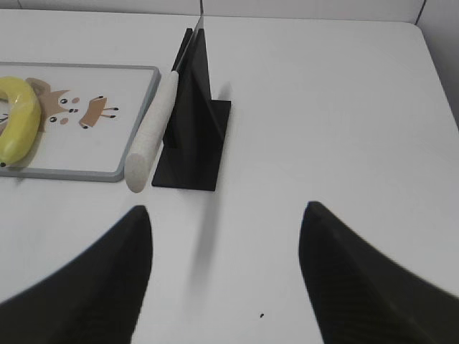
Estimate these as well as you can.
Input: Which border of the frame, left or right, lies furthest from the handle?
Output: Right
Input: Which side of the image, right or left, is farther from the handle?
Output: Right
